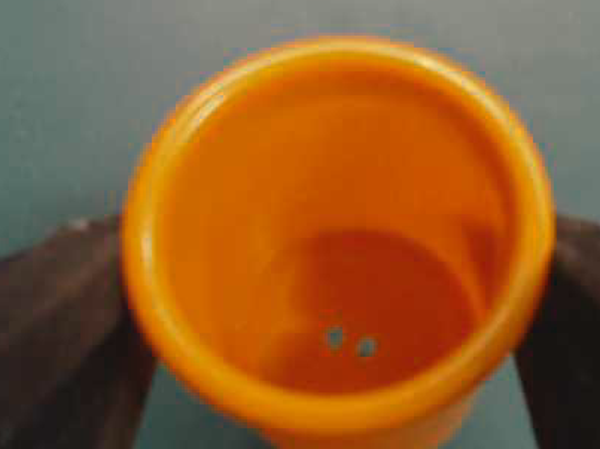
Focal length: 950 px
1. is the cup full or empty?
Looks empty
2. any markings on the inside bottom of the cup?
Yes, there are two small greyish spots side by side on the bottom.
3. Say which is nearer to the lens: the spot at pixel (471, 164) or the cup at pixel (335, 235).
the spot at pixel (471, 164)
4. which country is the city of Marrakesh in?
Marrakesh is in Morocco.
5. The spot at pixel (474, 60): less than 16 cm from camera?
no
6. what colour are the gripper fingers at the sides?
The gripper fingers are dark brown to black.
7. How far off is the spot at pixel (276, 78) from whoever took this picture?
roughly 13.9 cm
